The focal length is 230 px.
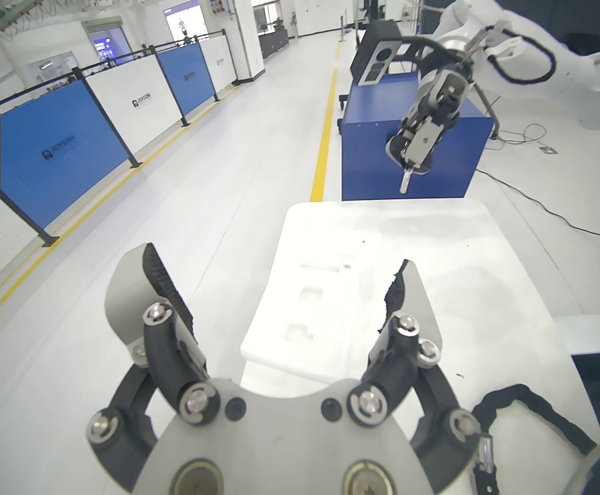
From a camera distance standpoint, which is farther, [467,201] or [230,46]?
[230,46]

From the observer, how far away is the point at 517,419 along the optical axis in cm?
30.7

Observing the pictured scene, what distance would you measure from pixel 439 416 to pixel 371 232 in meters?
0.610

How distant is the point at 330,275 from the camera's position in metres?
0.524

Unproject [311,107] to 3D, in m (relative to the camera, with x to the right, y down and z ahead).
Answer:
(0.361, -2.106, 3.232)

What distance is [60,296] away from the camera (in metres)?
1.541

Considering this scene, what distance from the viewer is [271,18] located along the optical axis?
5777 millimetres

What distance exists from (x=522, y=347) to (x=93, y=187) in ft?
11.616

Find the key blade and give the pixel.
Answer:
(404, 181)

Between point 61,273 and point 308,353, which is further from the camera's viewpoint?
point 61,273

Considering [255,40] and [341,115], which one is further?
[255,40]

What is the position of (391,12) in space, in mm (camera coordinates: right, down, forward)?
(2514, -5755, 4924)

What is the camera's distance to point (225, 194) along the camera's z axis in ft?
6.734

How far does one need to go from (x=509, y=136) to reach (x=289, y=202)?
2.181 meters

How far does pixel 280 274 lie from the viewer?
0.546 meters

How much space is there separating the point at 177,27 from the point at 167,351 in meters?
7.441

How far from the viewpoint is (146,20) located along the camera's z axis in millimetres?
4533

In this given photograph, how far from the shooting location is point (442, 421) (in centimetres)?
6.5
